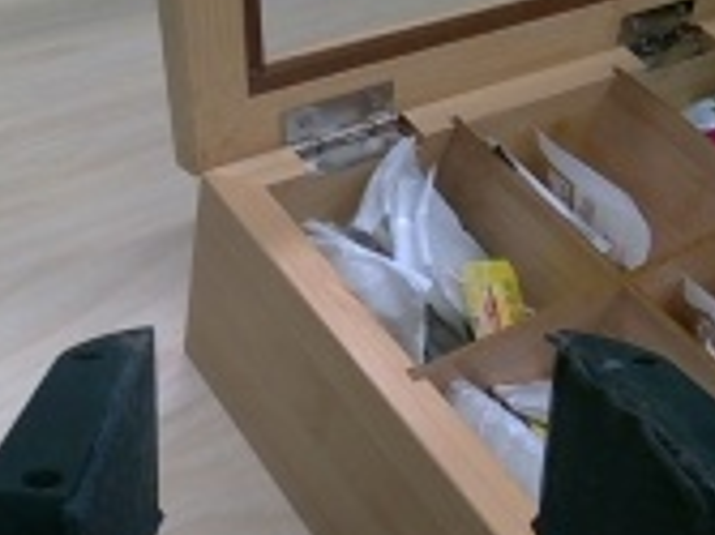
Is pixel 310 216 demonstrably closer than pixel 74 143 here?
Yes

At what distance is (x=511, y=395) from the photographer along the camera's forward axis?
230 millimetres

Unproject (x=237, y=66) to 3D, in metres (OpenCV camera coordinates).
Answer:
(-0.031, -0.051, 0.241)

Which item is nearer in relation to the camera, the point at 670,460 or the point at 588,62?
the point at 670,460

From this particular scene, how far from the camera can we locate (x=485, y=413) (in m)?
0.21

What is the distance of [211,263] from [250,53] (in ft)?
0.19

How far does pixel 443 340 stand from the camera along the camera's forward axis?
245 mm

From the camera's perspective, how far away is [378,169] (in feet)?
0.86

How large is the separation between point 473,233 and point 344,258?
0.06 meters

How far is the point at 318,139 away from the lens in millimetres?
263

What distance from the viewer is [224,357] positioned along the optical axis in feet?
0.89

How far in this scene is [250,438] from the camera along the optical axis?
27.3 centimetres

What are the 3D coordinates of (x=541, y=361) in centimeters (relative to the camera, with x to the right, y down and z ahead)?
(4.7, 2.5, 24.3)

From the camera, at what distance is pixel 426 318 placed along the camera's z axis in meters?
0.24

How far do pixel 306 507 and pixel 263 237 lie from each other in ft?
0.26

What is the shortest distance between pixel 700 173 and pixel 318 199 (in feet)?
0.40

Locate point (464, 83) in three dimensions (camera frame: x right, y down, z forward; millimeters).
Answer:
(32, -55, 291)

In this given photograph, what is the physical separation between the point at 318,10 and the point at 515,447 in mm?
133

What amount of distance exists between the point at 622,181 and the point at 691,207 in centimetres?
2.5

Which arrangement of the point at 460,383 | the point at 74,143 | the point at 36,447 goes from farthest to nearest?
the point at 74,143 → the point at 460,383 → the point at 36,447

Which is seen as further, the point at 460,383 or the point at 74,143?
the point at 74,143

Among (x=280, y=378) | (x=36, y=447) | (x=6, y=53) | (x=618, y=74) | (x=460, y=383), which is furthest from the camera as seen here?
(x=6, y=53)

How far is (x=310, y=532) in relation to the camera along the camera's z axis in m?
0.26
